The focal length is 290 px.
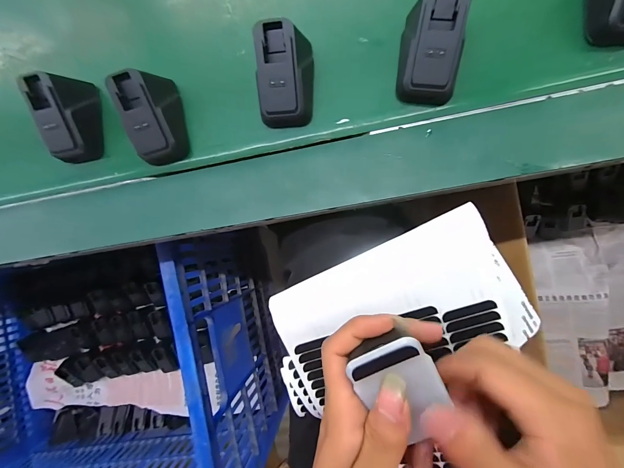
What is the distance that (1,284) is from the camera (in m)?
0.738

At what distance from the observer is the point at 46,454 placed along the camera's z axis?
678 mm

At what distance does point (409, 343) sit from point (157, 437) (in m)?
0.735

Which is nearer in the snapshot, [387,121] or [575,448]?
[575,448]

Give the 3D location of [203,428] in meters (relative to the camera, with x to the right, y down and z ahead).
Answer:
(-0.127, 0.228, 0.342)

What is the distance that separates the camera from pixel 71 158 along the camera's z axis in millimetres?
255

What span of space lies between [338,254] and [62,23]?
3.532ft

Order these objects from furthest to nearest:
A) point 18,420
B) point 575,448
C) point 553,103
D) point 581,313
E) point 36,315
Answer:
point 18,420 > point 36,315 > point 581,313 > point 553,103 > point 575,448

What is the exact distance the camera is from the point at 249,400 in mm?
498

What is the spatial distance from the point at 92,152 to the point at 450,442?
0.332 metres

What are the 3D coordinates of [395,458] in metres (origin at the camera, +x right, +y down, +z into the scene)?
(0.043, 0.116, 0.151)

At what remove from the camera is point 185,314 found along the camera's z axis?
0.353m

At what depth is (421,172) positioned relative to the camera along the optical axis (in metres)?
0.222

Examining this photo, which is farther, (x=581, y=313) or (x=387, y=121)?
(x=581, y=313)

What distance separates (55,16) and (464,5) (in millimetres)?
1086

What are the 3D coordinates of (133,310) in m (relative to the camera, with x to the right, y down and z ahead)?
(-0.391, 0.168, 0.639)

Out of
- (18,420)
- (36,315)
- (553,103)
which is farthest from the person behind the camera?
(18,420)

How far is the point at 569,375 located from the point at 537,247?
0.266 meters

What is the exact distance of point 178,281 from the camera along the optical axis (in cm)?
36.2

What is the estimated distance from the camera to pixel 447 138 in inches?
8.78

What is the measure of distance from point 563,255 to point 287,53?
68.3 cm

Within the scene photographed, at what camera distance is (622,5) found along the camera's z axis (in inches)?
7.45

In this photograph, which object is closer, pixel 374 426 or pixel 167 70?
pixel 374 426
